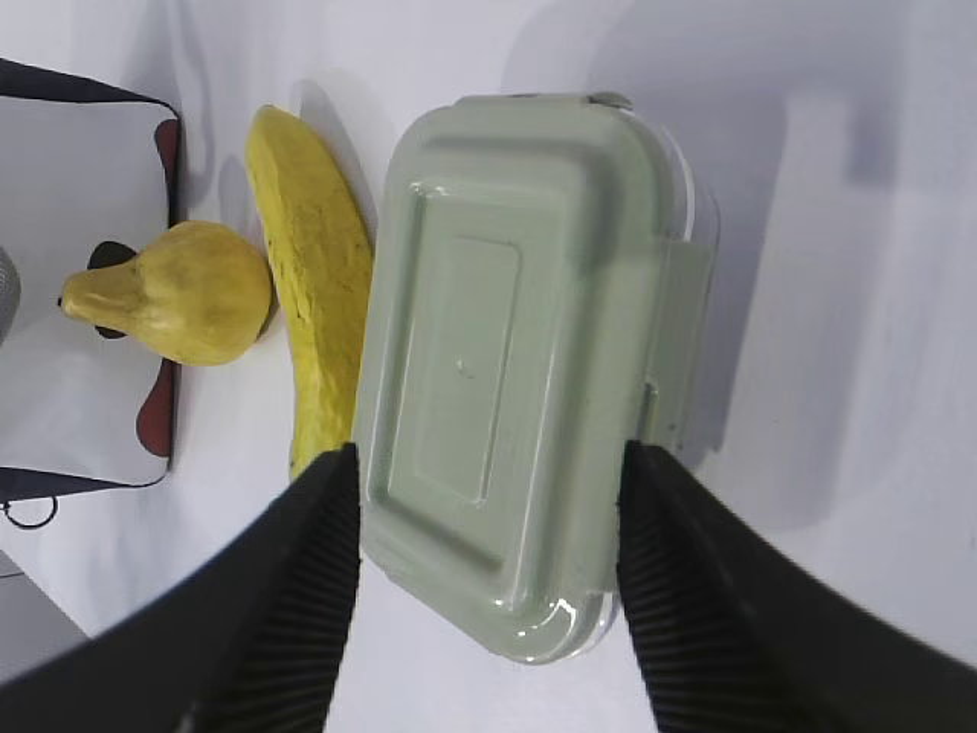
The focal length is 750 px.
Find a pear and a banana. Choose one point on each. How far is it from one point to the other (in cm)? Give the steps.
Pear: at (191, 297), depth ≈ 35.7 cm
Banana: at (321, 255), depth ≈ 31.5 cm
Offset in the image plane ≈ 7.2 cm
Depth offset = 35.7 − 31.5 = 4.2 cm
Total distance = √(offset in the image plane² + depth offset²) = √(7.2² + 4.2²) = 8.3 cm
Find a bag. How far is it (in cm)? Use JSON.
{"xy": [89, 145], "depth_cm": 43.4}
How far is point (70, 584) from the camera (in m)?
0.628
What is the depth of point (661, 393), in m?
0.184
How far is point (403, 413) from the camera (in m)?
0.226
